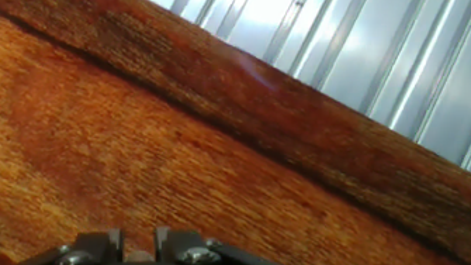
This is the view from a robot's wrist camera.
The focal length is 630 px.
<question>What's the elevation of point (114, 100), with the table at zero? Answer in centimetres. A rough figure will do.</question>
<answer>Its height is 0 cm.</answer>
